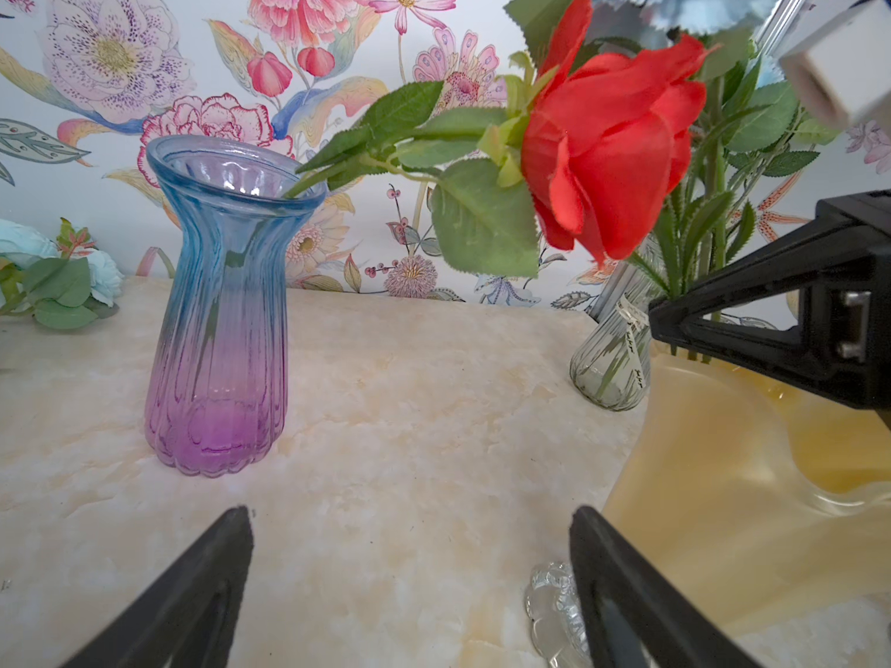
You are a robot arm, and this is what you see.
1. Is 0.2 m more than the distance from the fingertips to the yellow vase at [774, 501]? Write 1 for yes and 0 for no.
1
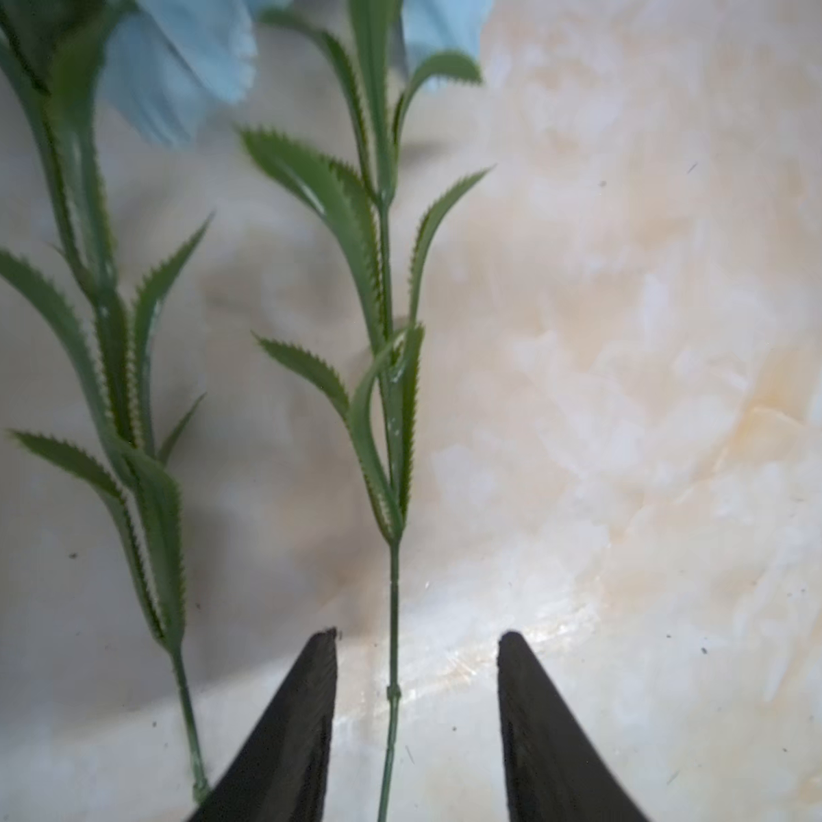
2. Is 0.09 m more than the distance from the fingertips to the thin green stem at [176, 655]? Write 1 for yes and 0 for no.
1
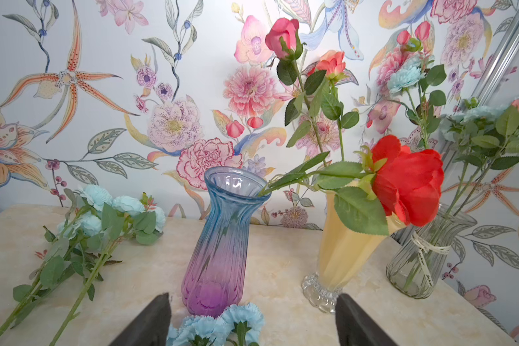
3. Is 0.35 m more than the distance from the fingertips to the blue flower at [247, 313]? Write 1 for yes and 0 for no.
1
